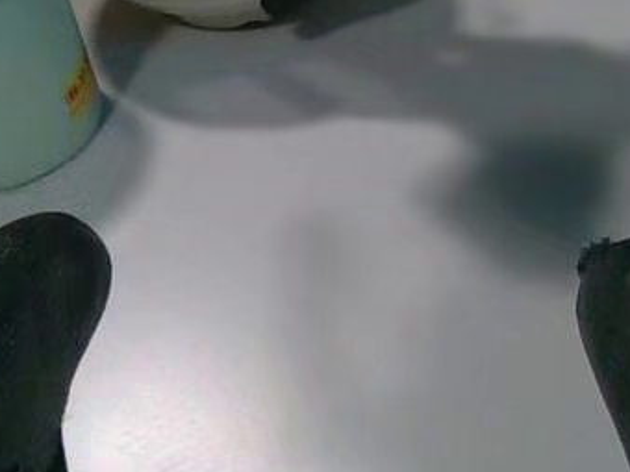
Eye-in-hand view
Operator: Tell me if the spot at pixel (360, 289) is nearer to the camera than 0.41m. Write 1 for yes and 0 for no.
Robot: 1
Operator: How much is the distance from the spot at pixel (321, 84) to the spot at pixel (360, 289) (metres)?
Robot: Roughly 0.099m
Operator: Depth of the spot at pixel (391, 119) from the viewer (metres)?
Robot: Roughly 0.286m
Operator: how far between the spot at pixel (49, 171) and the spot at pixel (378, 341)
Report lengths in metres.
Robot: Roughly 0.141m
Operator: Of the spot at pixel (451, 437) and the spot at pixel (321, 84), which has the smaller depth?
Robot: The spot at pixel (451, 437)
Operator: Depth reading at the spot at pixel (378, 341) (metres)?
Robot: Roughly 0.231m
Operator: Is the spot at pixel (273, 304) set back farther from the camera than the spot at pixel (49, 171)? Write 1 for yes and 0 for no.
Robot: 0
